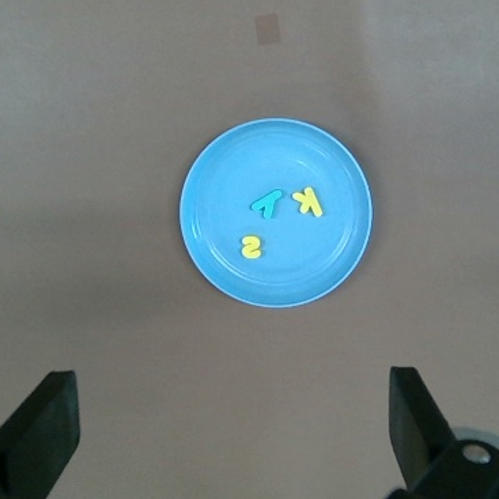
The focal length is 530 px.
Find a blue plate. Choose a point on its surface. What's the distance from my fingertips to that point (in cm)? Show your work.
Where the fingertips would meet: at (236, 379), depth ≈ 16.4 cm
Blue plate: at (275, 197), depth ≈ 55.6 cm
Ahead = object depth - fingertip depth = 55.6 - 16.4 = 39.2 cm
Right of the fingertips ≈ 1.7 cm
Down from the fingertips ≈ -4.3 cm
Total distance = √(ahead² + right² + down²) = √(39.2² + 1.7² + (-4.3)²) = 39.5 cm
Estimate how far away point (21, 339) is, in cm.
58.9
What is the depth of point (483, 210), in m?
0.563
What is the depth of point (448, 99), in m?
0.549
